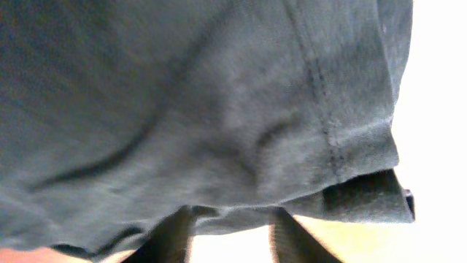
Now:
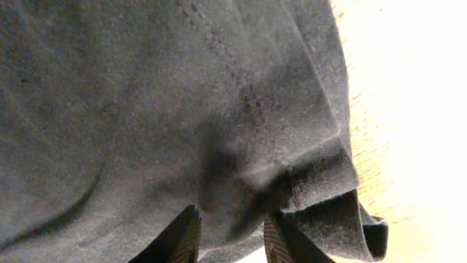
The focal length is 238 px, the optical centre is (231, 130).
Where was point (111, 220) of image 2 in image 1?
[148, 172]
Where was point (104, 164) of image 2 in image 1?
[154, 118]
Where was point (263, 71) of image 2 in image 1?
[333, 47]
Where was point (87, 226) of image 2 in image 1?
[125, 174]
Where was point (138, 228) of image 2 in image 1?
[173, 181]
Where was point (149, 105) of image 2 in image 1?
[213, 65]
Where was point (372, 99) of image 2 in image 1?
[423, 87]
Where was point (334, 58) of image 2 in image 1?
[400, 42]
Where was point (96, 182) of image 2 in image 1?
[142, 134]
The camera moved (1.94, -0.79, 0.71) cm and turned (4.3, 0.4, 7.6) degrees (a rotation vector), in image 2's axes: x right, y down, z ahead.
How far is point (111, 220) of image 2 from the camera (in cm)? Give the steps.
Same point in image 1: (148, 172)
Lens distortion: small
Without the rotation = (148, 172) rotated by (-4.3, -0.4, -7.6) degrees = (152, 202)
Parallax in x = 152 - 111 = 41 px
Pixels from centre = 152 - 231 = -79 px
Depth = (focal length * move right - pixels from centre * move ahead) / parallax = (238 * 1.94 - (-79) * 0.71) / 41 = (461.72 - (-56.09)) / 41 = 517.81 / 41 = 12.6 cm
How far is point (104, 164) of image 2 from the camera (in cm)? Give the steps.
Same point in image 1: (154, 118)
Lens distortion: small
Without the rotation = (154, 118) rotated by (-4.3, -0.4, -7.6) degrees = (152, 146)
Parallax in x = 152 - 104 = 48 px
Pixels from centre = 152 - 231 = -79 px
Depth = (focal length * move right - pixels from centre * move ahead) / parallax = (238 * 1.94 - (-79) * 0.71) / 48 = (461.72 - (-56.09)) / 48 = 517.81 / 48 = 10.8 cm
